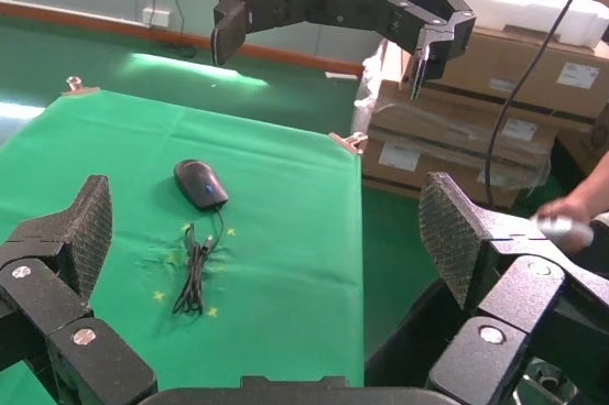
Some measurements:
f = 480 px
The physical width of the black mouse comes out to 6.0 cm.
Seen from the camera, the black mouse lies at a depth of 72.8 cm.
